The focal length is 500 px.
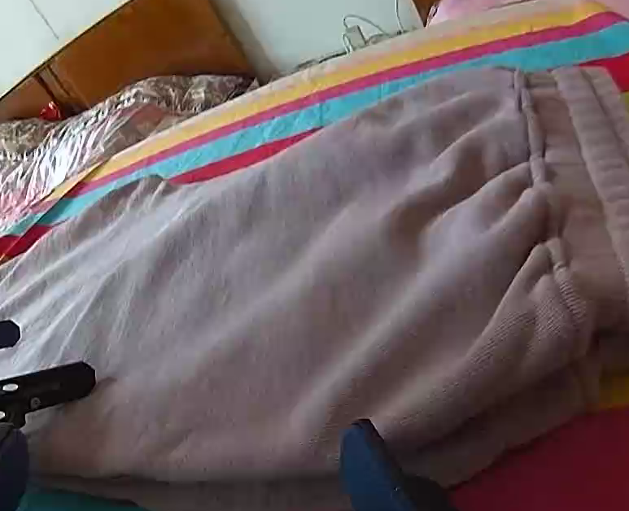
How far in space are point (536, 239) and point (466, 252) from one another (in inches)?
0.99

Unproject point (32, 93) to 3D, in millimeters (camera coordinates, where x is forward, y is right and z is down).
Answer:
(1831, -1160, -733)

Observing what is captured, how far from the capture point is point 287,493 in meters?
0.15

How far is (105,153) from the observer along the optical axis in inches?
53.60

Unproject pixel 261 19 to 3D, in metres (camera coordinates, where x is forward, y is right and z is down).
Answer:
(1.624, -0.144, -0.828)

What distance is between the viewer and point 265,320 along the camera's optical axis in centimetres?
19.6

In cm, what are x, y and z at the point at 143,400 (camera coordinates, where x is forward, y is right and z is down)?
(19.2, -6.9, 6.0)

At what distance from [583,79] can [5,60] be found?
90.33 inches

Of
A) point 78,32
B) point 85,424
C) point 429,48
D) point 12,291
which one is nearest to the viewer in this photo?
point 85,424

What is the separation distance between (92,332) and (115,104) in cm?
157.7

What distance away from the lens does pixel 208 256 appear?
0.26 meters

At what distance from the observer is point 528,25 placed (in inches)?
17.22

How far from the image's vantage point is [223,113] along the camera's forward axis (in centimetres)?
60.8

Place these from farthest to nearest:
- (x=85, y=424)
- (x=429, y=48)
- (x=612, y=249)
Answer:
(x=429, y=48)
(x=85, y=424)
(x=612, y=249)

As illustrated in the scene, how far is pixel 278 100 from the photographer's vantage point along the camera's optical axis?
0.55 meters

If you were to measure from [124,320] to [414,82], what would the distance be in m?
0.32

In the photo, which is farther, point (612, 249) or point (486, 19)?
point (486, 19)

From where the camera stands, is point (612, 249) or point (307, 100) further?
point (307, 100)

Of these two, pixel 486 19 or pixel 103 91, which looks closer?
pixel 486 19

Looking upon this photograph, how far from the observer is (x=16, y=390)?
7.78 inches

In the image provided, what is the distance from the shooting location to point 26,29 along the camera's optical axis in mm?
1705

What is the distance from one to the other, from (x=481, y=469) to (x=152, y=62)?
186.9 centimetres

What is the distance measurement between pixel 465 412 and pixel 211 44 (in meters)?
1.76
